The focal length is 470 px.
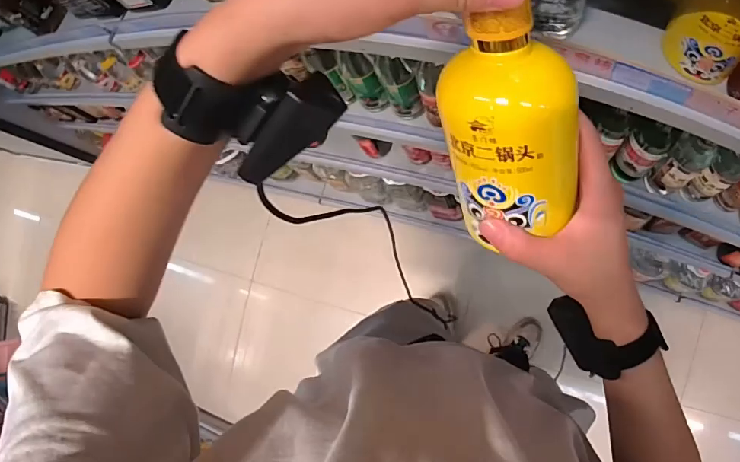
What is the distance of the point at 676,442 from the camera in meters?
0.298

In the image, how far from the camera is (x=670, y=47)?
1.252 ft

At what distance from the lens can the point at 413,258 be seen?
1485 mm

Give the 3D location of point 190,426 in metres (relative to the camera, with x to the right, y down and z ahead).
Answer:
(-0.119, 0.117, 0.263)

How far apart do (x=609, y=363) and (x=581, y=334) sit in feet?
0.119

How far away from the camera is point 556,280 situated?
0.291 meters

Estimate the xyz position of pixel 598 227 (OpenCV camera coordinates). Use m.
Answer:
(0.150, -0.006, 0.287)

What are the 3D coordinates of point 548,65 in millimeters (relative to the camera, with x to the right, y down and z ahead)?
(95, -97, 241)

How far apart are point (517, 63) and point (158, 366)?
273mm

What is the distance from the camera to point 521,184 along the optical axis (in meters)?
0.265

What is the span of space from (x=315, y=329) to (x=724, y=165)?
1.408 metres

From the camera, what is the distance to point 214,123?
0.741ft

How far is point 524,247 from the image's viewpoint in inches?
11.25

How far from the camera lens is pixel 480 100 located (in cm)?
25.2

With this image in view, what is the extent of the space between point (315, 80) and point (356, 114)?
0.652 metres

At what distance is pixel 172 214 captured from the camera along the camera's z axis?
26.7 cm
